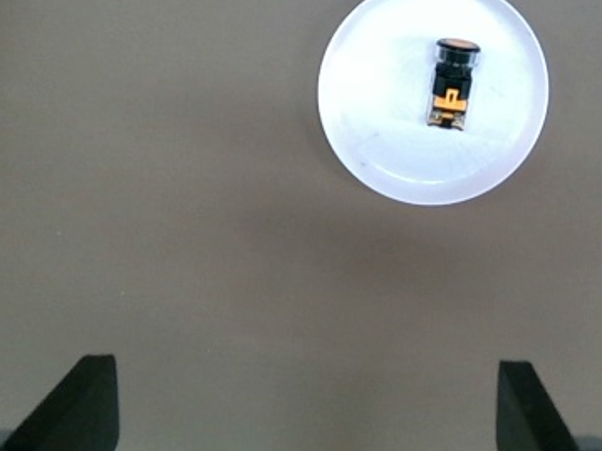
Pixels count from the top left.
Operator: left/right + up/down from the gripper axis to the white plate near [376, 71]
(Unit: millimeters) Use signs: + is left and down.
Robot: -31, -73
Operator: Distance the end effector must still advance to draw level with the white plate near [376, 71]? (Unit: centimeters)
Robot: 38.4
